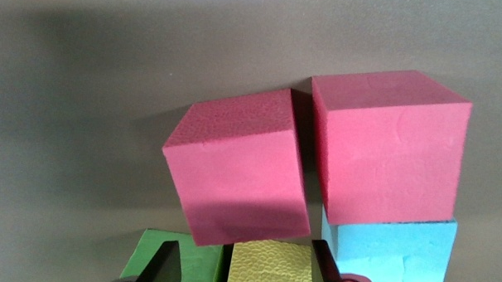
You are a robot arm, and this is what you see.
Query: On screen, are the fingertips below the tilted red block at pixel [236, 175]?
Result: yes
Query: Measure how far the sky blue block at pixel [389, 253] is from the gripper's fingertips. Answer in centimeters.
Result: approx. 7.4 centimeters
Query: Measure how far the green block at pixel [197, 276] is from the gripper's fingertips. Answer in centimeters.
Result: approx. 6.5 centimeters
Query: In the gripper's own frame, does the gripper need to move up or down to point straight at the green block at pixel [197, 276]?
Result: down
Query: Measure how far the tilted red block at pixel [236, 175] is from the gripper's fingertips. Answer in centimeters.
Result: approx. 4.7 centimeters
